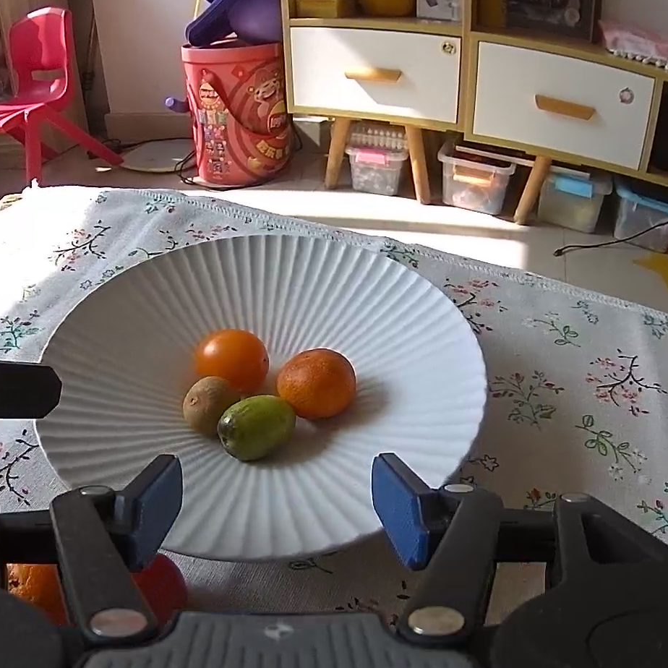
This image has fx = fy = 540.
Operator: If the arm carries something sideways from the orange fruit seen at (x=35, y=591) to the orange tomato seen at (x=232, y=358), which direction does it move across the picture, right or left?
Robot: right
Operator: If this photo were flipped vertically, top to bottom, would the green fruit seen at (x=257, y=416) be on the left or right side of the orange fruit seen at (x=35, y=591)?
Robot: right
Operator: Pulling the brown kiwi toward the side edge of the photo it's closest to: left or right?
Robot: left
Operator: Which border of the frame, left or right, lies nearest the brown kiwi?
Robot: left
